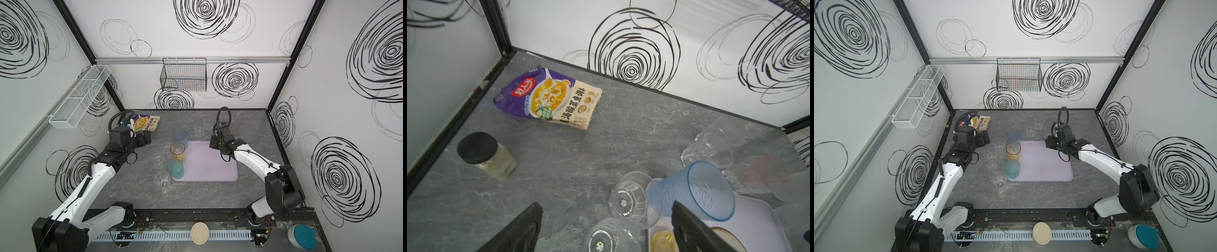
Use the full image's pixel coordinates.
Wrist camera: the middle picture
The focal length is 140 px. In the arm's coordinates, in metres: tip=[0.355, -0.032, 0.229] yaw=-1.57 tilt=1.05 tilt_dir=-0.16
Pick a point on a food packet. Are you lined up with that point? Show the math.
Food packet: at (549, 98)
Where the gripper would land if it went straight down: (577, 216)
Gap right in the image ~ -0.101 m
Gap up in the image ~ 0.247 m
Image right, in the arm's axes = (cos(yaw), sin(yaw)) = (cos(-1.57), sin(-1.57)) = (0.001, -1.000)
Image up, in the arm's axes = (-sin(yaw), cos(yaw)) = (1.000, 0.001)
Move = gap right * image right + gap up * image up = -0.101 * (0.001, -1.000) + 0.247 * (1.000, 0.001) = (0.247, 0.101) m
Target = tip + move = (0.355, -0.032) + (0.247, 0.101) = (0.602, 0.069) m
Length of the move = sqrt(0.247**2 + 0.101**2) = 0.267 m
Lined up (within 0.02 m)? 0.267 >= 0.02, so no
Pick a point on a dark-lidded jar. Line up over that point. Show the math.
Dark-lidded jar: at (480, 152)
Where the gripper would land if it went straight down: (577, 216)
Gap right in the image ~ -0.150 m
Gap up in the image ~ 0.070 m
Image right, in the arm's axes = (cos(yaw), sin(yaw)) = (cos(-1.57), sin(-1.57)) = (0.001, -1.000)
Image up, in the arm's axes = (-sin(yaw), cos(yaw)) = (1.000, 0.001)
Move = gap right * image right + gap up * image up = -0.150 * (0.001, -1.000) + 0.070 * (1.000, 0.001) = (0.070, 0.150) m
Target = tip + move = (0.355, -0.032) + (0.070, 0.150) = (0.425, 0.118) m
Length of the move = sqrt(0.070**2 + 0.150**2) = 0.166 m
Lined up to begin with (within 0.02 m)? 0.166 >= 0.02, so no
